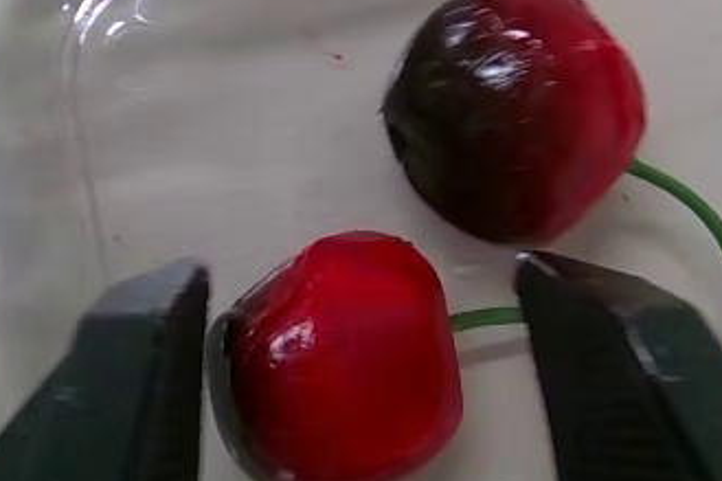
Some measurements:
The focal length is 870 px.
Quick one: is the cherry near <514, 102> under 1.9 centimetres wide? (yes/no)
no
